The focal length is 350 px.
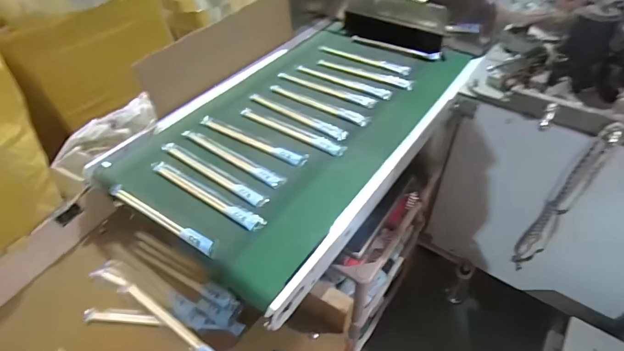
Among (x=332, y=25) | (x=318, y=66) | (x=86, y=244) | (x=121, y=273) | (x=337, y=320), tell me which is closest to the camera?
(x=337, y=320)

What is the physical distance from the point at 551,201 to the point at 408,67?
39.8cm

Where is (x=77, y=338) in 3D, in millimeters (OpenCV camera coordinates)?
(-411, 286, 622)

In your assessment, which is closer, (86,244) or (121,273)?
(121,273)

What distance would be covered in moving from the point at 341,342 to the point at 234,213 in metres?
0.234

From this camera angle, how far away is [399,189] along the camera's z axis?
2.186 feet

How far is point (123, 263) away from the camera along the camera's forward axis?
0.584 m

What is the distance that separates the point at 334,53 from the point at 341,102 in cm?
19.2

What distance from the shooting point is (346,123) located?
2.084ft

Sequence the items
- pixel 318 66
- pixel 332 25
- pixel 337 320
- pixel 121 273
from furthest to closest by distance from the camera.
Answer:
pixel 332 25
pixel 318 66
pixel 121 273
pixel 337 320

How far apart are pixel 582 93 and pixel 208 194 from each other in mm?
707

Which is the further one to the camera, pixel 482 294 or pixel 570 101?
pixel 482 294

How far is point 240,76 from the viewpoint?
2.513 ft

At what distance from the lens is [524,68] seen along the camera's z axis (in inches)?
27.21

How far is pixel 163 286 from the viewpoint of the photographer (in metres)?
0.542

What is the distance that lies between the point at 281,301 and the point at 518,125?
55.0 cm

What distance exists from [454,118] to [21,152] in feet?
2.494

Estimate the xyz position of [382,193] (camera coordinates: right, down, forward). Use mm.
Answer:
(117, 30, 585)

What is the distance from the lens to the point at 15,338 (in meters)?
0.557

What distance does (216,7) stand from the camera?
4.757 ft

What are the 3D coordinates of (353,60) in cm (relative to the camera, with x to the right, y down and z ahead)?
(9.3, -25.7, 79.3)

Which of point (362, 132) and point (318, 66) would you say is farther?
point (318, 66)

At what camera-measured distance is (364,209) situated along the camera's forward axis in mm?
544
